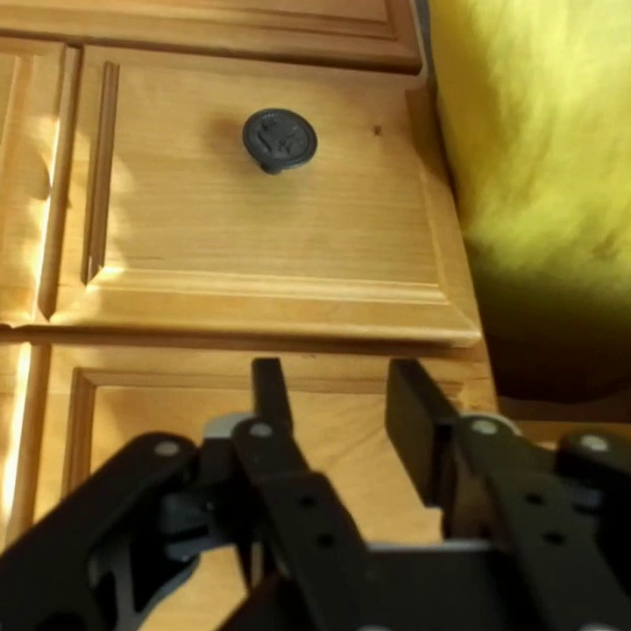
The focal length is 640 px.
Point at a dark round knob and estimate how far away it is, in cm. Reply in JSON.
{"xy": [280, 135], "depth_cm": 26.1}
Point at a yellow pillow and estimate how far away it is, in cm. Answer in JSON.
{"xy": [614, 202], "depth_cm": 26.3}
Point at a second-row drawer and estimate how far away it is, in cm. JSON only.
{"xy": [264, 227], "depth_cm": 26.5}
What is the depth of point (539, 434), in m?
0.25
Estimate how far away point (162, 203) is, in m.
0.26
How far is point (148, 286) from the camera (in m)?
0.25
